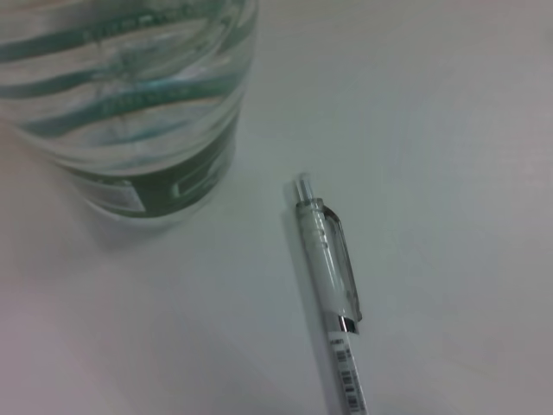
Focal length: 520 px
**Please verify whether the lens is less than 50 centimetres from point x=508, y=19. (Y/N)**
Y

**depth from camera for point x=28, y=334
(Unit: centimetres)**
19.1 centimetres

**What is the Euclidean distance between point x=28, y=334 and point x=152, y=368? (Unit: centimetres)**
4.6 centimetres

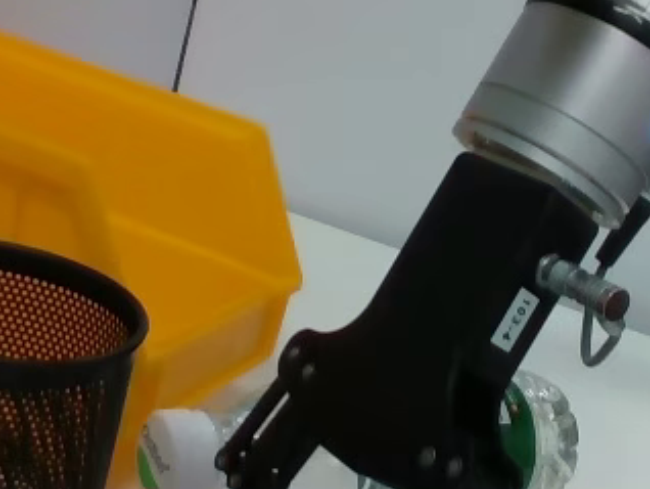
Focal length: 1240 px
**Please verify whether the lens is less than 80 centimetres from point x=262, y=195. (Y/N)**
Y

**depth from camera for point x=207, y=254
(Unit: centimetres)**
54.8 centimetres

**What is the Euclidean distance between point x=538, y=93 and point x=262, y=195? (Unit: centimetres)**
21.6 centimetres

